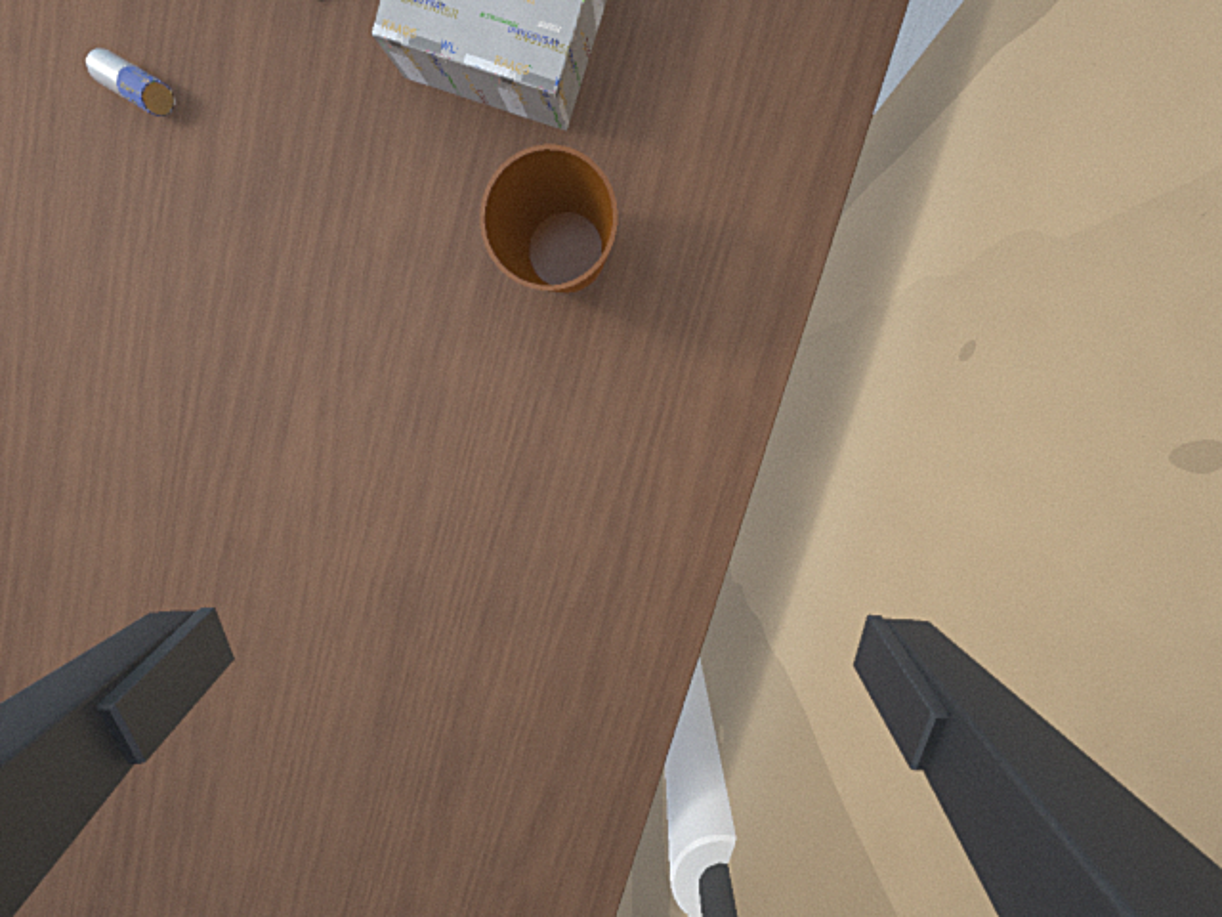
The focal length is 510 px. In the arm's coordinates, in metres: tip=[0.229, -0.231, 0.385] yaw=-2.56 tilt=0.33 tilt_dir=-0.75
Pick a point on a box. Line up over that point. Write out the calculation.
Box: pixel (495, 50)
Where the gripper would land: (627, 450)
Offset right in the image: about -0.094 m
Offset up in the image: about 0.277 m
Image right, in the arm's axes = (cos(yaw), sin(yaw)) = (cos(-2.56), sin(-2.56)) = (-0.836, -0.549)
Image up, in the arm's axes = (-sin(yaw), cos(yaw)) = (0.549, -0.836)
Move = offset right * image right + offset up * image up = -0.094 * (-0.836, -0.549) + 0.277 * (0.549, -0.836) = (0.231, -0.180) m
Goal = tip + move = (0.229, -0.231) + (0.231, -0.180) = (0.460, -0.411) m
Distance to move = sqrt(0.231^2 + (-0.180)^2) = 0.293 m
Lined up before the move (within 0.02 m)? 0.293 >= 0.02, so no
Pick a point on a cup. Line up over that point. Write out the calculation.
Cup: pixel (548, 218)
Where the gripper would land: (627, 450)
Offset right in the image: about -0.066 m
Offset up in the image: about 0.182 m
Image right, in the arm's axes = (cos(yaw), sin(yaw)) = (cos(-2.56), sin(-2.56)) = (-0.836, -0.549)
Image up, in the arm's axes = (-sin(yaw), cos(yaw)) = (0.549, -0.836)
Move = offset right * image right + offset up * image up = -0.066 * (-0.836, -0.549) + 0.182 * (0.549, -0.836) = (0.155, -0.116) m
Goal = tip + move = (0.229, -0.231) + (0.155, -0.116) = (0.384, -0.347) m
Distance to move = sqrt(0.155^2 + (-0.116)^2) = 0.194 m
Lined up before the move (within 0.02 m)? 0.194 >= 0.02, so no
